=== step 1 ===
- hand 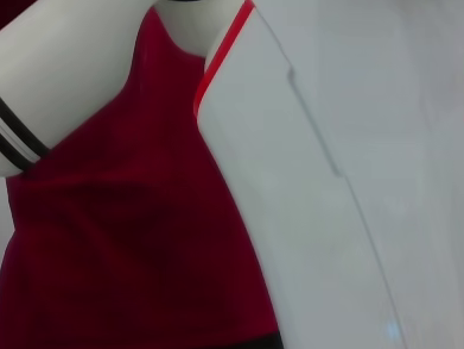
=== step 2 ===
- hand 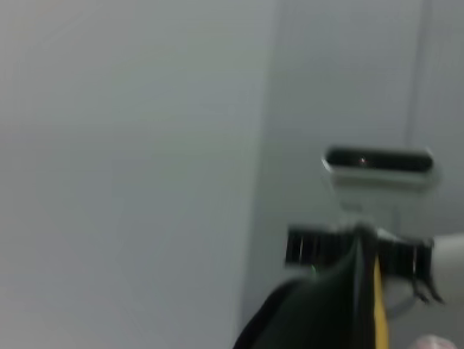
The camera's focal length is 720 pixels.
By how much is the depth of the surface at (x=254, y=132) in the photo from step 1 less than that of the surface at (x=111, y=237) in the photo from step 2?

647 mm

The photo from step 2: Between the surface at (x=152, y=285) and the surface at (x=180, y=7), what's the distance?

approx. 373 mm

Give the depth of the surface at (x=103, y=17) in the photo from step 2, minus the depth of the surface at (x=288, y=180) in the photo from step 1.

629 mm

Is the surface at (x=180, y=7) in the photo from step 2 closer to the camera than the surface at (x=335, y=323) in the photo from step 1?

no

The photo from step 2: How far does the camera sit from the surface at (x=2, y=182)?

approx. 930 mm

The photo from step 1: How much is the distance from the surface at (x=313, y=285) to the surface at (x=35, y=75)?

approx. 212 mm

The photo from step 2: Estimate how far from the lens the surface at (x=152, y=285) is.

approx. 978 mm

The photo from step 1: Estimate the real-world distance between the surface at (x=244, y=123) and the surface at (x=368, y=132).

approx. 68 mm

